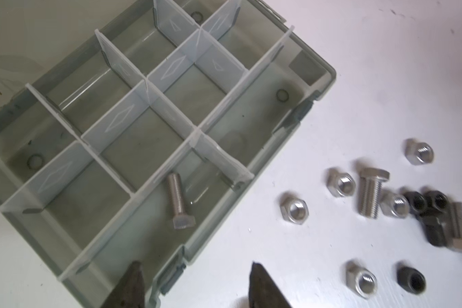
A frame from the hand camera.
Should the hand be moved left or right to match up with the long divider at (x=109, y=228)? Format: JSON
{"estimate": "left"}
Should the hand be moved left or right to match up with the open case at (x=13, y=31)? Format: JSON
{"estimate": "left"}
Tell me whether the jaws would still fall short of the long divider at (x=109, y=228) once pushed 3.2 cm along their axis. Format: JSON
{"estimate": true}
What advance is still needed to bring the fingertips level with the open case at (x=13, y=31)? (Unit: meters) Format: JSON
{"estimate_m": 0.217}
